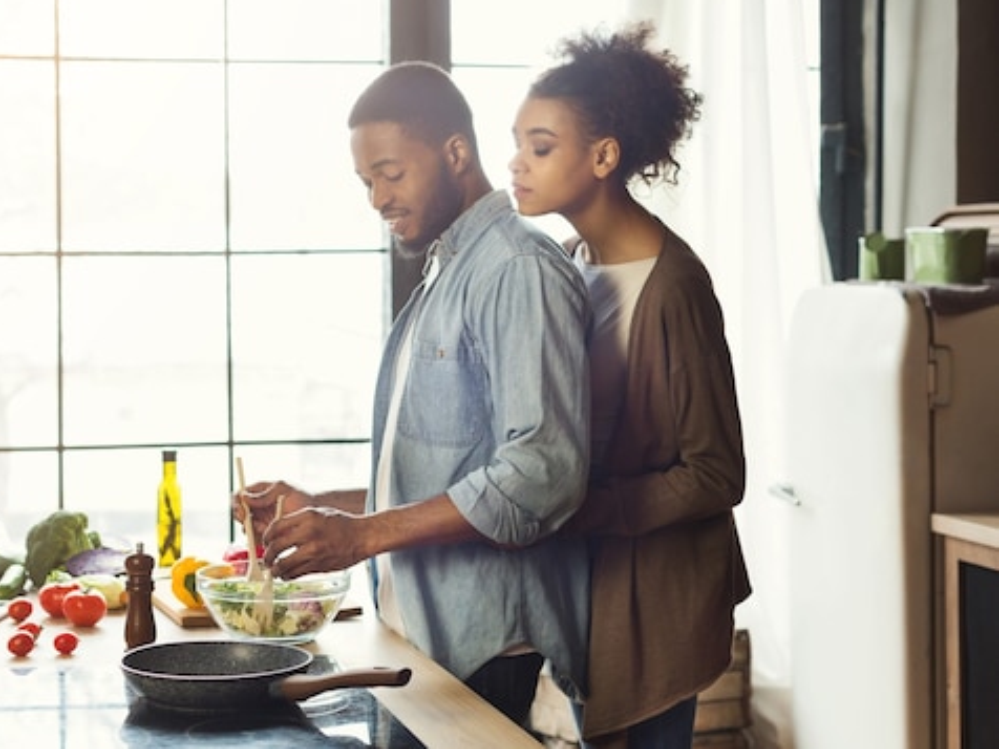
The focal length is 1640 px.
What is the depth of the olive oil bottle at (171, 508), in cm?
284.6
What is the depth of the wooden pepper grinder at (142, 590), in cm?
219.1
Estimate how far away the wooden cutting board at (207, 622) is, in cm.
245.1
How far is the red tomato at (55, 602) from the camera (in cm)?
242.8
